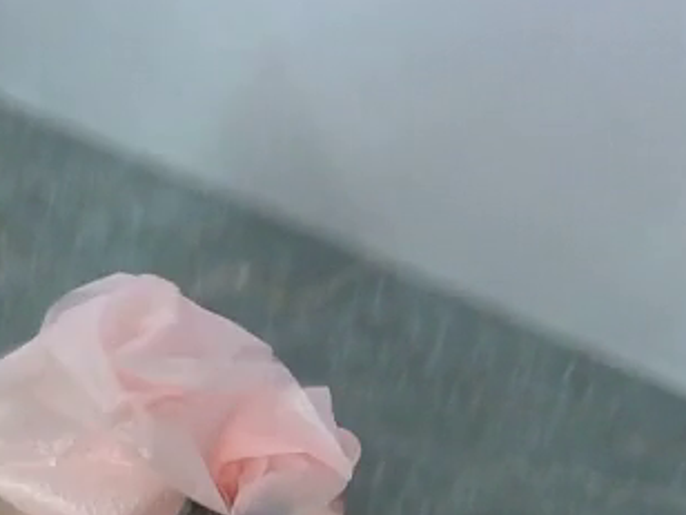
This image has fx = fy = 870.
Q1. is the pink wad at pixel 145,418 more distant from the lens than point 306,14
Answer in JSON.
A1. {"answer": false}

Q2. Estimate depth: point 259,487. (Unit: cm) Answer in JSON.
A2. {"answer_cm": 12.3}

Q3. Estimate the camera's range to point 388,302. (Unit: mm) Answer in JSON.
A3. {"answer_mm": 505}

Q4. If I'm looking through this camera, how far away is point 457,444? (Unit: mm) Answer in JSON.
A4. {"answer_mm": 470}

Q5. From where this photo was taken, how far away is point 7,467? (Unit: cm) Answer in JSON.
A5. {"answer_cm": 13.4}

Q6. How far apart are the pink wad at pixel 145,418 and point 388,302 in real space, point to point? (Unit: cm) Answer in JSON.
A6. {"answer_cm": 38.2}

